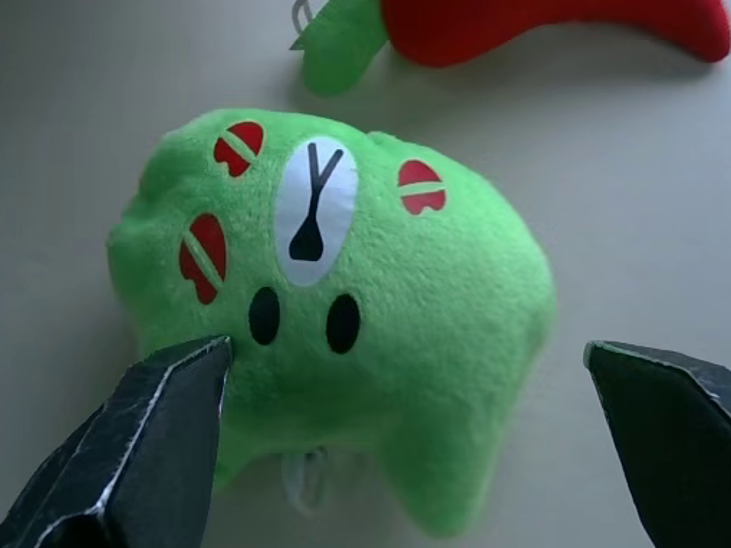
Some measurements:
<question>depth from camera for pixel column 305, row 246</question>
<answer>Around 11 centimeters.</answer>
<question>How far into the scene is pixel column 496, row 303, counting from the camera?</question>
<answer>The depth is 11 centimeters.</answer>
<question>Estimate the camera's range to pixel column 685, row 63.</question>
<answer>Roughly 18 centimeters from the viewpoint.</answer>
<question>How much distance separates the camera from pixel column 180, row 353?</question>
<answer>Roughly 9 centimeters.</answer>
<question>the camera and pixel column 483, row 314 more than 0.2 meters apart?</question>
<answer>no</answer>
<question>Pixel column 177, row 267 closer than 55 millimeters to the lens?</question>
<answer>no</answer>
